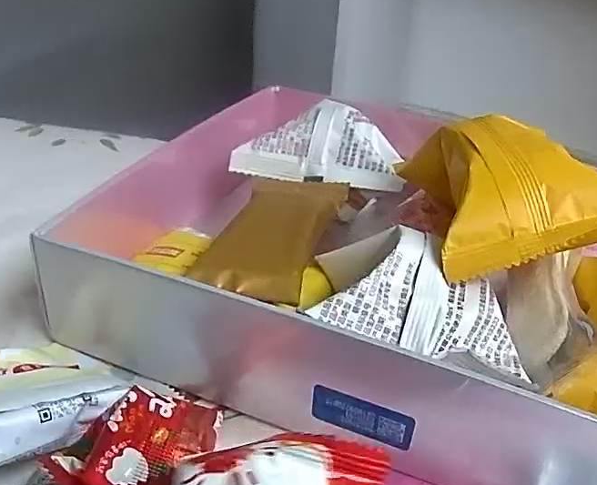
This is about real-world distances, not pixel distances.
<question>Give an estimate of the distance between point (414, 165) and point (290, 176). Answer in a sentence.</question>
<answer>The distance of point (414, 165) from point (290, 176) is about 57 millimeters.</answer>
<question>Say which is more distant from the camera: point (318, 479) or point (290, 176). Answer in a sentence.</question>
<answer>Depth comparison of point (318, 479) and point (290, 176): the farther is point (290, 176).</answer>
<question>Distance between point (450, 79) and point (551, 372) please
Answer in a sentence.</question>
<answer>Between point (450, 79) and point (551, 372), the distance is 1020 millimeters.</answer>
